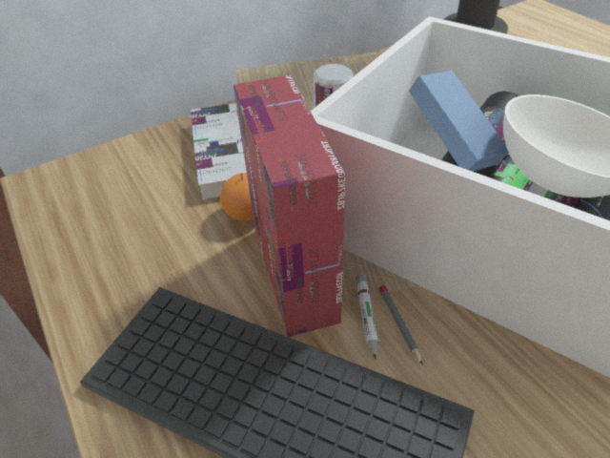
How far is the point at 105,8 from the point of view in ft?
2.775

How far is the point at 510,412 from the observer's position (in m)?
0.471

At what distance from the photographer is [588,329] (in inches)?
18.55

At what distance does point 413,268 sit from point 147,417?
0.316 metres

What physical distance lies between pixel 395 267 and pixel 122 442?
336mm

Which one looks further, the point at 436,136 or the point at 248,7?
the point at 248,7

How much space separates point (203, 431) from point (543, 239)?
0.348 meters

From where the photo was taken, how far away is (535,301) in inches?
19.29

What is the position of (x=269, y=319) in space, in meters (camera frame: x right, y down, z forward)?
(-0.040, 0.100, 0.555)

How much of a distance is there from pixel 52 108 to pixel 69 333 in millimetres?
516

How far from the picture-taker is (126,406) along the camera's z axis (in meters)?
0.481

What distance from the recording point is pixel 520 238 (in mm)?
454

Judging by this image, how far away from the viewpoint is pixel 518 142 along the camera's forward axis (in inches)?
19.55

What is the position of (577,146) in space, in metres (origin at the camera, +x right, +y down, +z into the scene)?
(0.312, -0.094, 0.575)

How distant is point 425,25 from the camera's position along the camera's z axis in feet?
2.220

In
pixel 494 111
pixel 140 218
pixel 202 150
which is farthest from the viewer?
pixel 202 150

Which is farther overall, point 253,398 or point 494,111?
point 494,111

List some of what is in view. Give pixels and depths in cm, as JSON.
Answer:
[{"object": "marker", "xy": [367, 313], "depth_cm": 54.0}, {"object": "block", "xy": [458, 121], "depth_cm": 54.9}]
